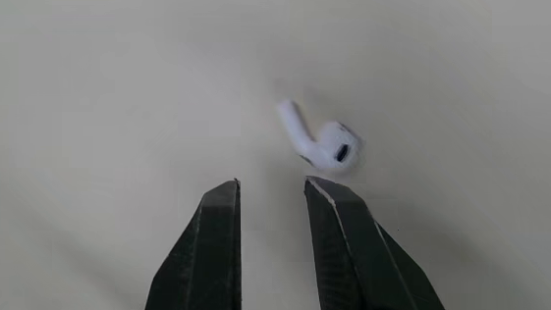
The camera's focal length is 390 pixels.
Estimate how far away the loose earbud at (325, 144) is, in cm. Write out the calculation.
Actual size ≈ 2.5 cm
Edges: (283, 125), (357, 159)
Apparent size = sqrt((357 - 283)^2 + (159 - 125)^2) = 81 px
Distance from the camera = focal length * actual size / apparent size = 390 * 2.5 / 81 = 12.0 cm
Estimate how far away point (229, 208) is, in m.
0.079
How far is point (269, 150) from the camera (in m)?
0.123
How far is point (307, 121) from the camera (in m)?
0.121
